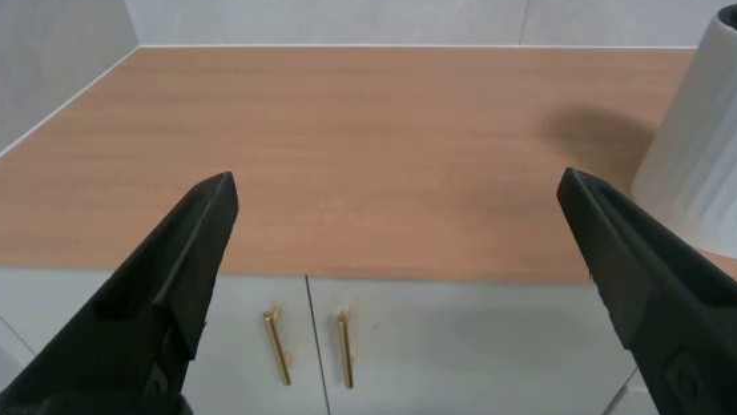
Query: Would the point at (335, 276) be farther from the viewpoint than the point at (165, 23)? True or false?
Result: false
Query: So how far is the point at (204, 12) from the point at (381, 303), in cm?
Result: 69.4 cm
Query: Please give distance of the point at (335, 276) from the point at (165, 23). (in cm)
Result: 71.3 cm
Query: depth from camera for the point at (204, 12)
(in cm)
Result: 82.4 cm
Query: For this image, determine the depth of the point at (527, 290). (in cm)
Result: 42.1 cm
